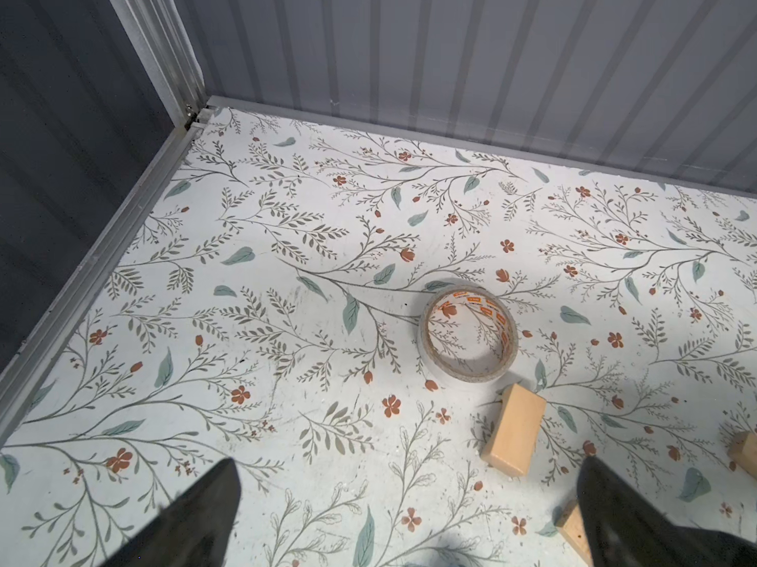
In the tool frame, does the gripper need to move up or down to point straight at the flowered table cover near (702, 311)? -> Down.
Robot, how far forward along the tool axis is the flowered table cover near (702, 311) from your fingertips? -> 260 mm.
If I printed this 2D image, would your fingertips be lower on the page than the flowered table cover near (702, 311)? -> Yes.
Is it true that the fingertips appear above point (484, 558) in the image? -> Yes.
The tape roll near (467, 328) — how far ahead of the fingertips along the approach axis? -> 224 mm.
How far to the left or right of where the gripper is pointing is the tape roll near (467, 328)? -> 62 mm right.
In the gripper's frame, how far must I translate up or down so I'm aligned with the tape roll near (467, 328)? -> 105 mm down.
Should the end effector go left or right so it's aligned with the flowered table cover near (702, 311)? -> Right.
